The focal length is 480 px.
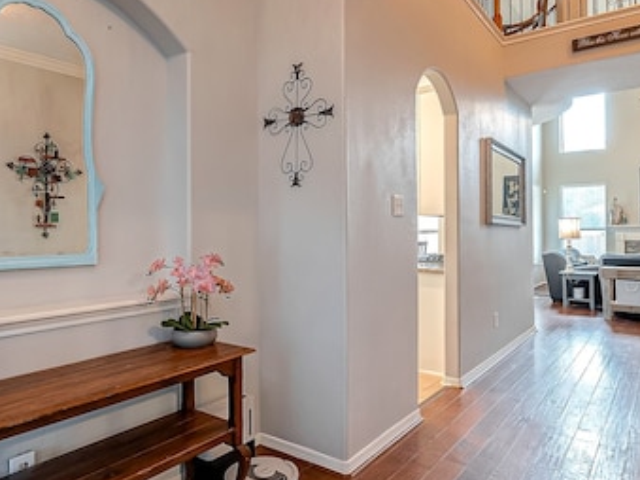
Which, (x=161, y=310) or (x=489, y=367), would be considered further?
(x=489, y=367)

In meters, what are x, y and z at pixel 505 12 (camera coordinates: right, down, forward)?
(2.13, -2.66, 5.63)

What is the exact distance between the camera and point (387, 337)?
9.15 ft

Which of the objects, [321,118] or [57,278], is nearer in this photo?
[57,278]

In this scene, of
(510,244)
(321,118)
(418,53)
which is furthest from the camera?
(510,244)

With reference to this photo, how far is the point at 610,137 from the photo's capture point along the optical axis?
10.8m

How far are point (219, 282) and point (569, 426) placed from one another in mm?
2396

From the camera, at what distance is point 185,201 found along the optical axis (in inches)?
88.8

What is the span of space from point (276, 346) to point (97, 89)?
5.15 feet

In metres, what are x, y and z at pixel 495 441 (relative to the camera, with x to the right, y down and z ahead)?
(1.00, 1.15, 2.86)

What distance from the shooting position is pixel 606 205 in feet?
35.3

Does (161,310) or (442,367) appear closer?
(161,310)

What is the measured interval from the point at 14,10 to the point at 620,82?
17.1 feet

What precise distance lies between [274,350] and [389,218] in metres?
1.00

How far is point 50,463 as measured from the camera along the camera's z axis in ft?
5.66

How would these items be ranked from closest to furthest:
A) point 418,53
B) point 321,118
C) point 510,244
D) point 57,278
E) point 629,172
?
point 57,278 < point 321,118 < point 418,53 < point 510,244 < point 629,172

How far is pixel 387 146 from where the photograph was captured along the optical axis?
2768 millimetres

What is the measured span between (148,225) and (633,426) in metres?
3.09

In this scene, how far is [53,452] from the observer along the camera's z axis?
70.4 inches

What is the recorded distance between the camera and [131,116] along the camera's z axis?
2135 millimetres

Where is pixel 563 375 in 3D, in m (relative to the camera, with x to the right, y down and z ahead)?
(1.98, 1.10, 4.11)

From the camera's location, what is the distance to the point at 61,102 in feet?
6.08

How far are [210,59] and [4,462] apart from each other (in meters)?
1.94
